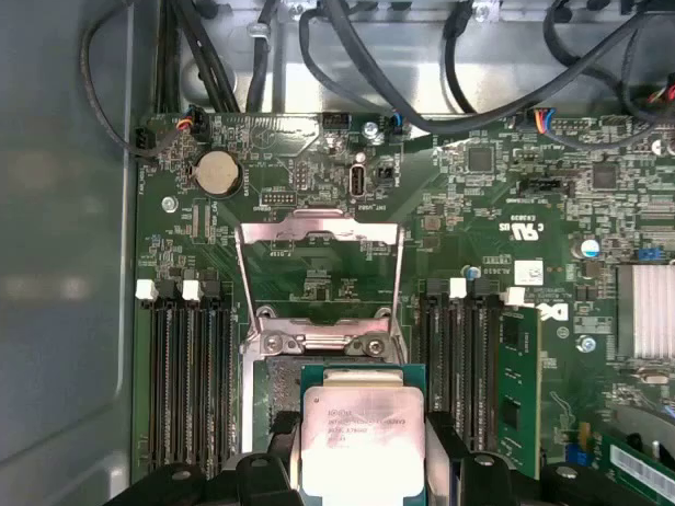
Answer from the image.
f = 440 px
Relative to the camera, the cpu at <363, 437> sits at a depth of 15.1 centimetres.
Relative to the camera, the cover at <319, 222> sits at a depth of 15.5 centimetres.
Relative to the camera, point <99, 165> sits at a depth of 18.0 centimetres.
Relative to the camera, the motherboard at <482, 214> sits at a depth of 20.3 centimetres.
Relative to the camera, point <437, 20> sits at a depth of 22.0 centimetres.
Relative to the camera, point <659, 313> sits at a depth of 18.9 centimetres.
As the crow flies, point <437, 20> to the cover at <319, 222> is 13.7 centimetres.
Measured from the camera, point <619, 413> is 17.0 centimetres away.
